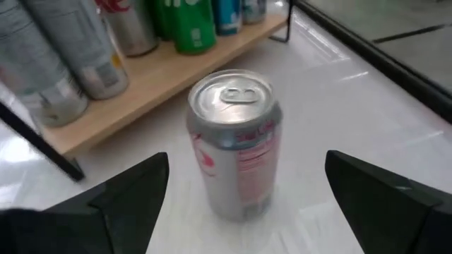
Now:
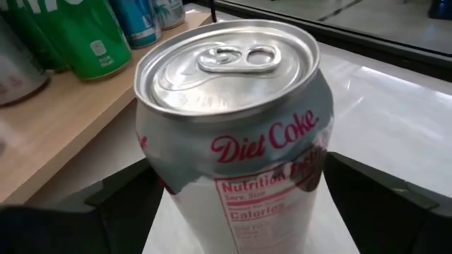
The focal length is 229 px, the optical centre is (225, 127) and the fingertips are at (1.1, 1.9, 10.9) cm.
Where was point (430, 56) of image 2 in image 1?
out of view
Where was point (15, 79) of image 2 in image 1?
[139, 39]
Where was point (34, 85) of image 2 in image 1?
[149, 46]
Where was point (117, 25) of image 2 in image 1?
[212, 20]
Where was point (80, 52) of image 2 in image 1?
[184, 34]
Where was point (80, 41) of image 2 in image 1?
[186, 28]
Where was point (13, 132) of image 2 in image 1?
[133, 77]
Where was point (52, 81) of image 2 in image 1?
[159, 45]
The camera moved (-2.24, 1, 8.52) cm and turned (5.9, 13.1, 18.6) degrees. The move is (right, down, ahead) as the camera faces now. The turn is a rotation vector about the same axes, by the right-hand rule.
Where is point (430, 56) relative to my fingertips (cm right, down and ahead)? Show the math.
Same point in image 1: out of view, so can't triangulate
Depth ~ 23.8 cm
Right of the camera ~ 21.6 cm
Down from the camera ~ -7.4 cm
Offset = (right, down, depth) - fingertips = (21.6, -7.4, 23.8) - (1.1, 1.9, 10.9) = (20.5, -9.3, 12.9) cm
Between the fingers? no
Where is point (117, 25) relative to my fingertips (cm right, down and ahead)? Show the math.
Same point in image 1: (212, 20)
Lens distortion: small
With the camera's turn undone = (212, 20) rotated by (-5.9, -13.1, -18.6) degrees = (129, 60)
Shift in y = 60 - 25 = 35 px
Pixels from centre = 60 - 127 = -67 px
Depth = (focal length * move down - pixels from centre * move ahead) / shift = (229 * 1 - (-67) * 8.52) / 35 = (229 - (-570.84)) / 35 = 799.84 / 35 = 22.9 cm
Right of the camera = (x - centre x) * depth / focal length = (117 - 225) * 22.9 / 229 = -10.8 cm
Down from the camera = (y - centre y) * depth / focal length = (25 - 127) * 22.9 / 229 = -10.2 cm
Offset = (right, down, depth) - fingertips = (-10.8, -10.2, 22.9) - (1.1, 1.9, 10.9) = (-11.9, -12.1, 12.0) cm
Between the fingers? no
